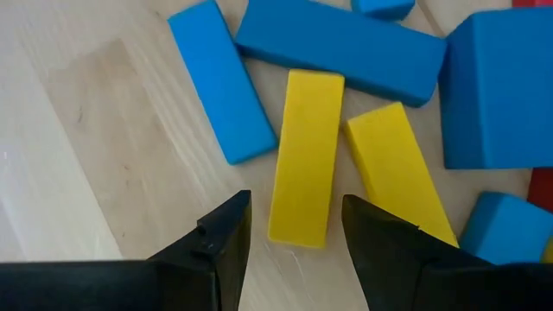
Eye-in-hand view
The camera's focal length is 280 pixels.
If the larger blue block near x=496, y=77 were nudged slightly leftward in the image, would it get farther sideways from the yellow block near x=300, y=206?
no
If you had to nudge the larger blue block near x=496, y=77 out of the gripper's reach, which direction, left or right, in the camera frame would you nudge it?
right
